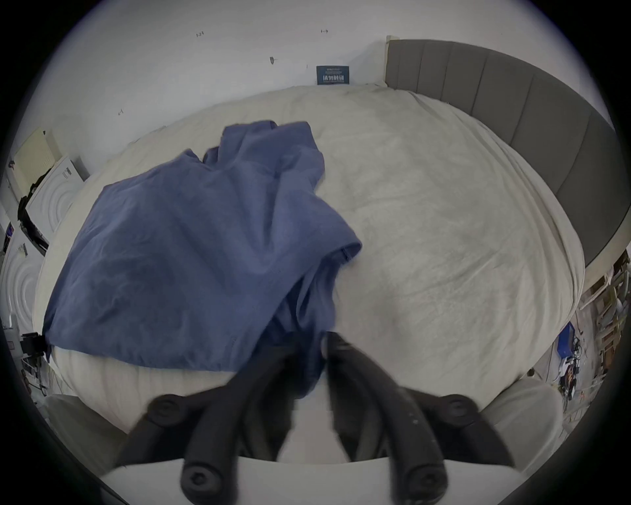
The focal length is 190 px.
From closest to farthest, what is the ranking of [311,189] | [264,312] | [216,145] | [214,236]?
[264,312]
[214,236]
[311,189]
[216,145]

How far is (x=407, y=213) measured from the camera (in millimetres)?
167

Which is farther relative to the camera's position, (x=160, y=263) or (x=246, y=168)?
(x=246, y=168)

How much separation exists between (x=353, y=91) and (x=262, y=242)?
0.67 meters

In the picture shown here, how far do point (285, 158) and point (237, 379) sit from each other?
22.3 centimetres

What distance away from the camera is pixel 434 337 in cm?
10.8

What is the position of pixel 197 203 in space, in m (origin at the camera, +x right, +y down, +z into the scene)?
(-0.129, -0.054, 0.174)

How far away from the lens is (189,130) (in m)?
0.38

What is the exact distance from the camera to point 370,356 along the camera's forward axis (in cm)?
10.8

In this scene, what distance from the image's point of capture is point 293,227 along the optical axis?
144 millimetres

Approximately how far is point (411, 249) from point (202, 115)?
82.4 centimetres

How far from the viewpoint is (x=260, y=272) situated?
13.5cm

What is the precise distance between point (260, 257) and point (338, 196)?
0.322 feet

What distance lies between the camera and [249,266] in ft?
0.45

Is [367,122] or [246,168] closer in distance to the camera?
[246,168]

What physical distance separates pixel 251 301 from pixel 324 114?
37.3 cm

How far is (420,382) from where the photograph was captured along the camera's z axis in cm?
9.4

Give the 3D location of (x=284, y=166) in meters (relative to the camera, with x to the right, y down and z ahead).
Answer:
(-0.036, -0.100, 0.200)

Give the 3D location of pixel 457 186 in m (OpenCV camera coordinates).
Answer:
(0.186, -0.087, 0.187)

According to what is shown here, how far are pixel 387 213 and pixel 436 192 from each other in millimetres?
81

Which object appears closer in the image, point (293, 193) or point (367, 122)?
point (293, 193)

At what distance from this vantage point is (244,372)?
0.218 ft

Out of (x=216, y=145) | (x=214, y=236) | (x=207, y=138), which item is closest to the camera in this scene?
(x=214, y=236)
